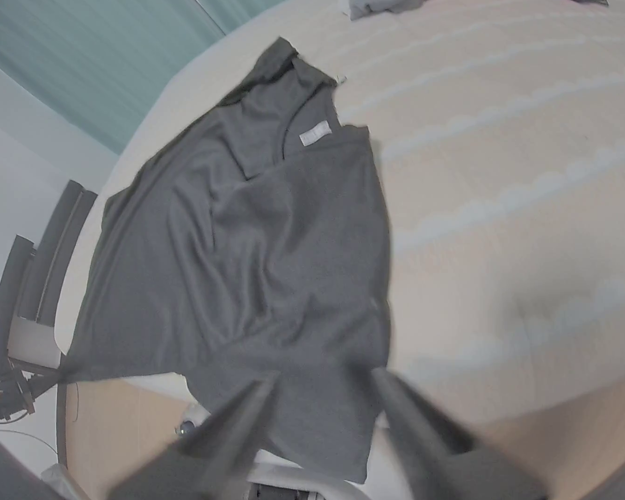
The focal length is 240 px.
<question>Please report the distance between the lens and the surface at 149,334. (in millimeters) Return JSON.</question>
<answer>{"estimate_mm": 231}</answer>
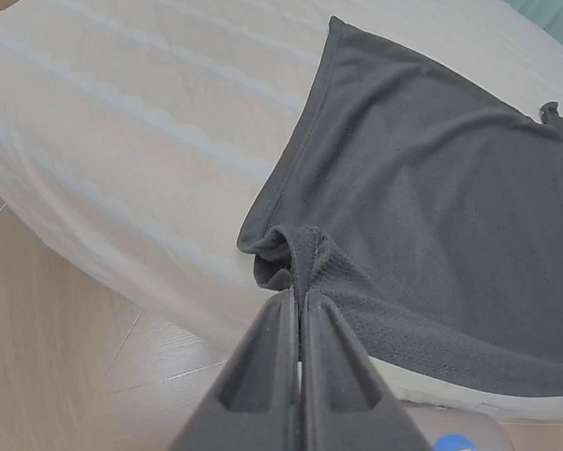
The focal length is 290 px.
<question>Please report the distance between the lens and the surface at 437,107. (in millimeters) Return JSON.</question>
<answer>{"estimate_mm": 287}</answer>
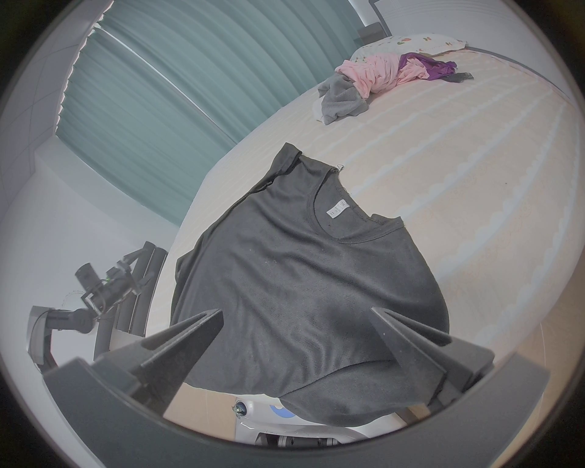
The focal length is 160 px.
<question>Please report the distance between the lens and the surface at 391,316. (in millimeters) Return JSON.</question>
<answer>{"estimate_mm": 74}</answer>
